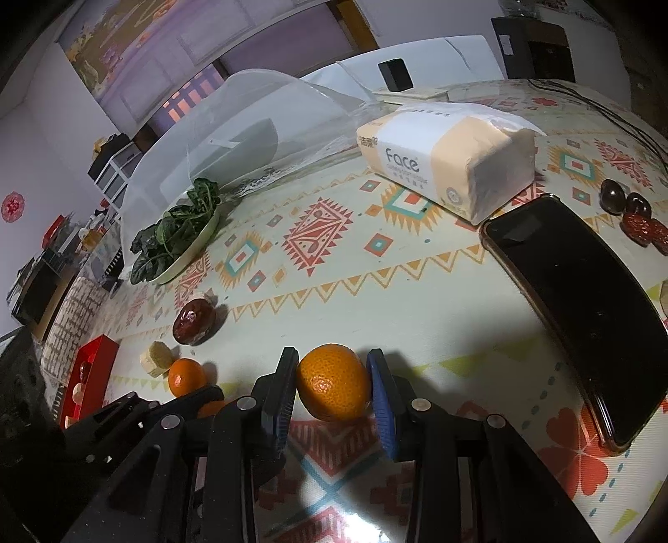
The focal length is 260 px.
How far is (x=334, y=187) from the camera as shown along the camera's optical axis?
27.1cm

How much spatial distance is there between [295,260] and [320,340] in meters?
0.086

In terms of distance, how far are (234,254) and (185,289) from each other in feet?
0.283

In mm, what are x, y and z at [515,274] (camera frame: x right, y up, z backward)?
(102, 8, -114)

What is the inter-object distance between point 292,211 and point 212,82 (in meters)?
1.482

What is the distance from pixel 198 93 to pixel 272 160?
4.641 feet

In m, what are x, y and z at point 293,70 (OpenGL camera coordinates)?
(-0.196, 1.176, -1.006)

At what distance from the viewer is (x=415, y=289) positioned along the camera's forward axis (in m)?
0.150

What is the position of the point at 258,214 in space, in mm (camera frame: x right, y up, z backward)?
(-93, 95, -315)

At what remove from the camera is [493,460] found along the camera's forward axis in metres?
0.048

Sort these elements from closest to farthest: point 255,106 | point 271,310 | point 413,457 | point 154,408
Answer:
point 413,457 < point 154,408 < point 271,310 < point 255,106

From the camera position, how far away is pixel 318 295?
0.183 meters

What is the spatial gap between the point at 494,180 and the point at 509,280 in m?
0.066

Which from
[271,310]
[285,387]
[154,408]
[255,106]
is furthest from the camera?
[255,106]

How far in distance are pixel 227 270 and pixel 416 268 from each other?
0.656 feet

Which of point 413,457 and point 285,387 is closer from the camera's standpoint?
point 413,457

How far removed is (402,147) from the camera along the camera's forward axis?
164 millimetres

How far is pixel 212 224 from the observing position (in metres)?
0.345

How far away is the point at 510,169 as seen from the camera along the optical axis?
0.422 ft

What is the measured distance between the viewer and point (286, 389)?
8.8cm

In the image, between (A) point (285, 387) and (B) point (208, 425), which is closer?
(B) point (208, 425)

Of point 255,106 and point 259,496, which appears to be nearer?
point 259,496

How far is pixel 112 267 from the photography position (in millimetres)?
1221

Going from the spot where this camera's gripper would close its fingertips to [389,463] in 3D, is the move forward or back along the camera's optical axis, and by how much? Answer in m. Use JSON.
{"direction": "back", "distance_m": 0.031}

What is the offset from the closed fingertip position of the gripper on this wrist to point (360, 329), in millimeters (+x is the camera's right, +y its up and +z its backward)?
(17, 12, -22)

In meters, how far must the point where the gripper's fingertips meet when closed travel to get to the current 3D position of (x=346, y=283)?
0.063

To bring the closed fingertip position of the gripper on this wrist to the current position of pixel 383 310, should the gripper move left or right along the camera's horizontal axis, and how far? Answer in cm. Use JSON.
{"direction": "right", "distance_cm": 3.1}
